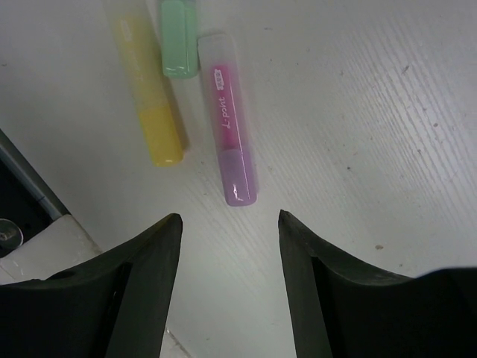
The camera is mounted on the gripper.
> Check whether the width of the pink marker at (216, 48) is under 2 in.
yes
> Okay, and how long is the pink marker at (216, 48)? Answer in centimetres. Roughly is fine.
That's around 12 cm.
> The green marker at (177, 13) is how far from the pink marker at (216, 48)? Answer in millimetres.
30 mm or so.
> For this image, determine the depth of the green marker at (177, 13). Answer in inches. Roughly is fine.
Estimated at 7 in.
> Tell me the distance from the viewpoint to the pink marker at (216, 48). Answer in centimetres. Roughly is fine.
About 19 cm from the camera.
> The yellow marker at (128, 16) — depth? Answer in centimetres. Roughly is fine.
19 cm, roughly.
